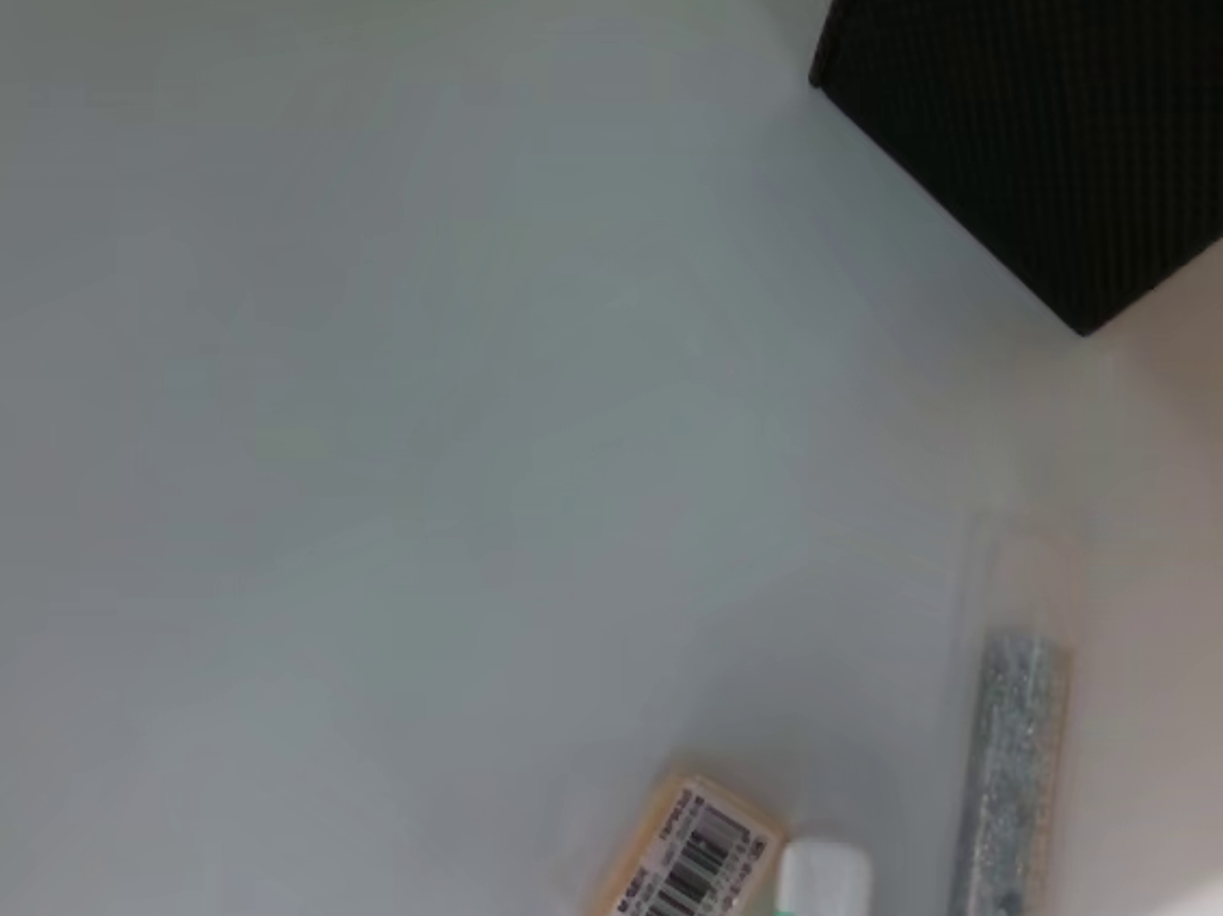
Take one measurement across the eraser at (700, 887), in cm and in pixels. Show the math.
True size: about 2.1 cm
Endpoints: (627, 844), (740, 911)
Size in the image = sqrt((740 - 627)^2 + (911 - 844)^2) = 131 px
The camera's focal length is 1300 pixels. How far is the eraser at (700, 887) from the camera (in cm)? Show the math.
Distance = focal length * true size / size in the image = 1300 * 2.1 / 131 = 20.8 cm
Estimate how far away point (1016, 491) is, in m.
0.235
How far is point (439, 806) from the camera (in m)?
0.228
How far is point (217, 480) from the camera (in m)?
0.241
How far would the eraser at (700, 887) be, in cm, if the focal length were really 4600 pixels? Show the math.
Distance = focal length * true size / size in the image = 4600 * 2.1 / 131 = 73.7 cm
